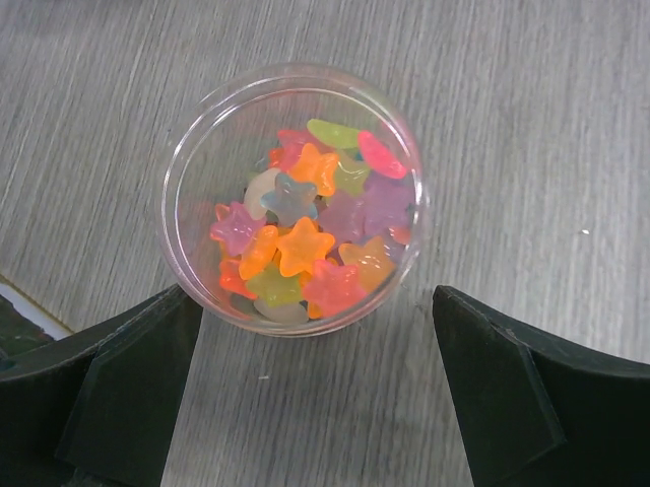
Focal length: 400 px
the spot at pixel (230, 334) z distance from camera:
17.1 cm
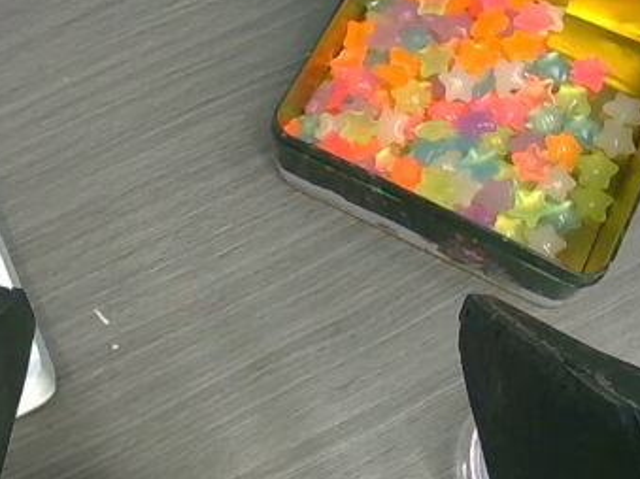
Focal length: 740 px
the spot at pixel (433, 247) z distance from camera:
38.4 cm
